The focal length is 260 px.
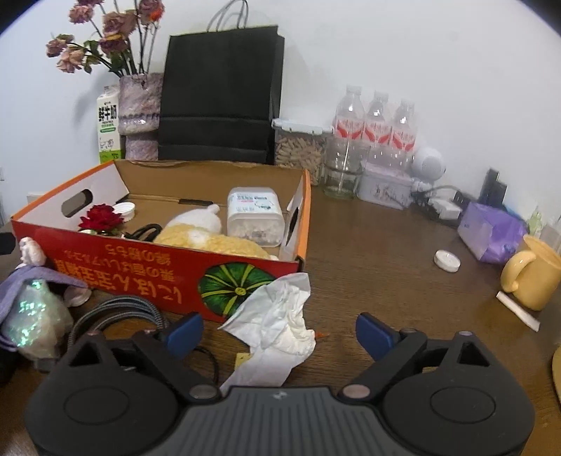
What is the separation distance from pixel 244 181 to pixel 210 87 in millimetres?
254

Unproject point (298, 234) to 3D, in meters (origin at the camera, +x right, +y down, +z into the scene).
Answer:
(0.013, -0.015, 0.200)

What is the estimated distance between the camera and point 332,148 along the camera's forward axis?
470 mm

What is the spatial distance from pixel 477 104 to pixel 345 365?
66.9 centimetres

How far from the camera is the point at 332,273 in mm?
274

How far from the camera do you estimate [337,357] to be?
0.611 ft

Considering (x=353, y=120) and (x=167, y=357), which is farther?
(x=353, y=120)

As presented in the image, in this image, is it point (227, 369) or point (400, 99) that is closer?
point (227, 369)

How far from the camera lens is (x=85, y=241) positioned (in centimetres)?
17.0

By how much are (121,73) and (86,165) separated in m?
0.414

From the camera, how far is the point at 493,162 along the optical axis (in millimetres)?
487

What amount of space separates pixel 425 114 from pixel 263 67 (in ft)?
1.240

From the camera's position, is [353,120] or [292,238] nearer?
[292,238]

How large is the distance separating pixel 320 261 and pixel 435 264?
0.548 feet

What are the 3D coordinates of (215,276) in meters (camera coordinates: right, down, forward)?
(-0.044, 0.015, 0.172)

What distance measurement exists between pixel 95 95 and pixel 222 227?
0.720m

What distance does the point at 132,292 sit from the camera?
19.6cm

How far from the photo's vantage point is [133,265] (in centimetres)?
17.6

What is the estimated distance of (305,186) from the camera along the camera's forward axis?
285mm

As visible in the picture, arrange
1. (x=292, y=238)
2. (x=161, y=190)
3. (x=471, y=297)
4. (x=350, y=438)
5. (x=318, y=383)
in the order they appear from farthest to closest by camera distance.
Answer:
1. (x=161, y=190)
2. (x=471, y=297)
3. (x=292, y=238)
4. (x=318, y=383)
5. (x=350, y=438)

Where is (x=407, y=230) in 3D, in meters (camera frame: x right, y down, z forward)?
(0.207, -0.038, 0.391)

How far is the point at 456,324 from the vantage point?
220 millimetres

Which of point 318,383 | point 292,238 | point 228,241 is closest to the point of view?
point 318,383
